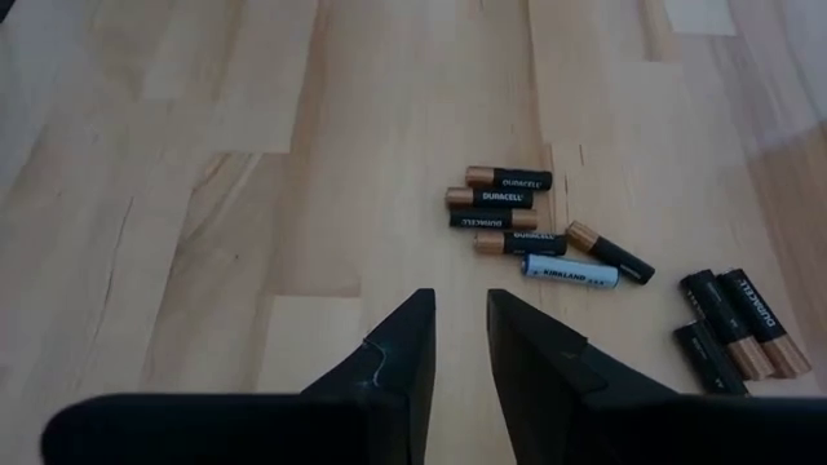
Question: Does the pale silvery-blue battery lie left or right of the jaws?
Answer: Right!

